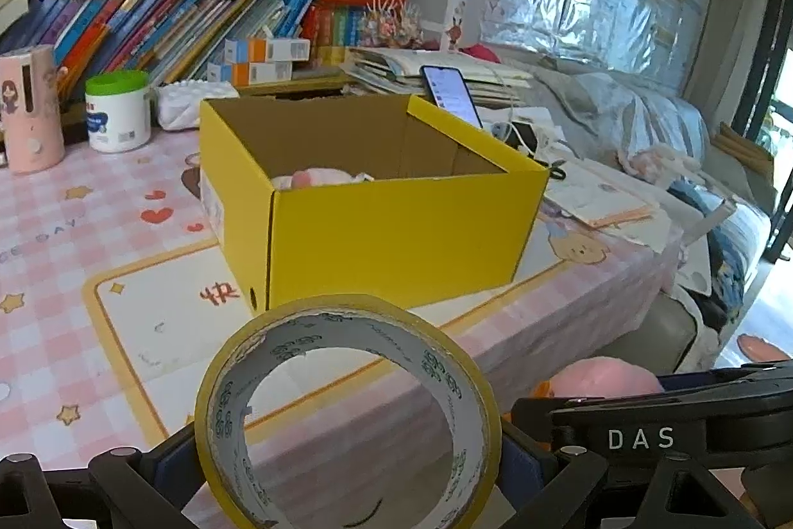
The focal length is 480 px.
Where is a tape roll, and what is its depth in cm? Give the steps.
Position in the image: (361, 322)
Edge pixels: (194, 425), (500, 425)
Span in pixels = 500 - 194 = 306 px
Real span ≈ 8.1 cm
Depth = focal length · real span / span in pixels = 480 · 8.1 / 306 = 12.7 cm
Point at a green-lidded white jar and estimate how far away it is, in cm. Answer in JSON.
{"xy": [119, 122], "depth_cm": 55.1}
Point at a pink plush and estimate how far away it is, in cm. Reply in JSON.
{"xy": [600, 375], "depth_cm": 18.7}
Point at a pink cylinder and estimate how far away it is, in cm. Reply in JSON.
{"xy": [29, 111], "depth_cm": 46.6}
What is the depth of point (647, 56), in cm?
208.0
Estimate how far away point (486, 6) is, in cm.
127.8
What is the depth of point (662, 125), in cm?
192.3
